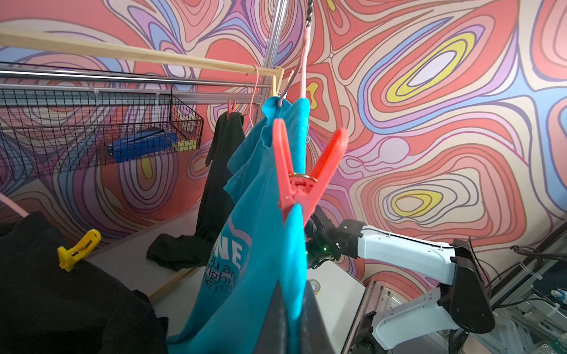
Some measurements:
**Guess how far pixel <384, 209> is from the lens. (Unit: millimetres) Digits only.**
763

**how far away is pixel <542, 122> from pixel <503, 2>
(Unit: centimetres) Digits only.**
28.3

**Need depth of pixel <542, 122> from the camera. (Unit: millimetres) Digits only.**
493

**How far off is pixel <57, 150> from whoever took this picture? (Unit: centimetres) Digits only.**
52.0

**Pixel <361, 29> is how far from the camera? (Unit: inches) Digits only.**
26.0

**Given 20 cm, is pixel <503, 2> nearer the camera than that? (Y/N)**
N

